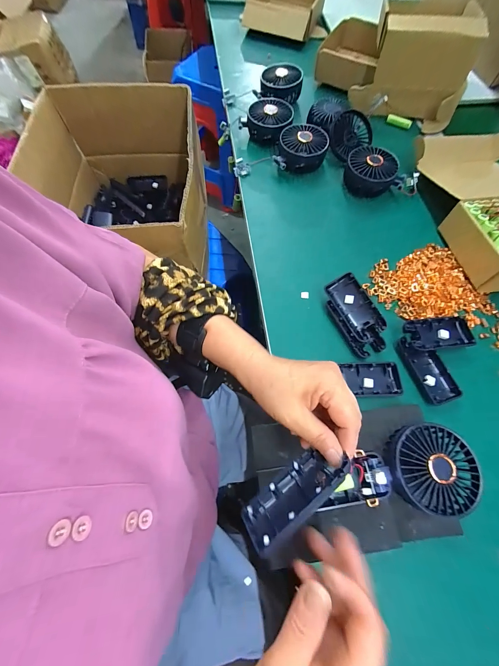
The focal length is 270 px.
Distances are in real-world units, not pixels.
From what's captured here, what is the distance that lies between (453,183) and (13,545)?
0.71 m

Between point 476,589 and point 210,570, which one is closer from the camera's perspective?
point 476,589

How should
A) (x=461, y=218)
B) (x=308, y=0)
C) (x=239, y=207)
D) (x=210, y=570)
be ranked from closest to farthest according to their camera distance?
(x=461, y=218)
(x=210, y=570)
(x=239, y=207)
(x=308, y=0)

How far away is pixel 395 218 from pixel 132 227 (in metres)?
0.42

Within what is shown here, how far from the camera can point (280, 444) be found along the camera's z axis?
0.30 meters

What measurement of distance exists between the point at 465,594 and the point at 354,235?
46.9 cm

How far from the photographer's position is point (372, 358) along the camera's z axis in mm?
361

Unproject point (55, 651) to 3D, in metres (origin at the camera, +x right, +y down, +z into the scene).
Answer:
(-0.102, 0.167, 0.140)

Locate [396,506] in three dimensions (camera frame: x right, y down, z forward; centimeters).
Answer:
(15.9, 18.8, 28.8)

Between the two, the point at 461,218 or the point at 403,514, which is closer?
the point at 403,514

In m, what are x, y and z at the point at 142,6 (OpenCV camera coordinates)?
(-0.675, -2.056, 1.677)

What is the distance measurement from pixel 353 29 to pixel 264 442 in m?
0.90

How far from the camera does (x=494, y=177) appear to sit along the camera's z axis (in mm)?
467

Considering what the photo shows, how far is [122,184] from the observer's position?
0.65 m

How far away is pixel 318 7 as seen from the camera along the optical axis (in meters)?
0.69

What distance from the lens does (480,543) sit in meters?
0.30

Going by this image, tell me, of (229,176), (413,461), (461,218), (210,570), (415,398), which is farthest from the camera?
(229,176)

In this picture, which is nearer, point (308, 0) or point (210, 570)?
point (210, 570)

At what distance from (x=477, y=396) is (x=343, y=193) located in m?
0.38

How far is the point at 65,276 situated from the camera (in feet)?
0.62

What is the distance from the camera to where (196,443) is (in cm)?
41.7

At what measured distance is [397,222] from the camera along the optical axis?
1.479ft

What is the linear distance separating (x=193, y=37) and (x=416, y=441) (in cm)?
245.4
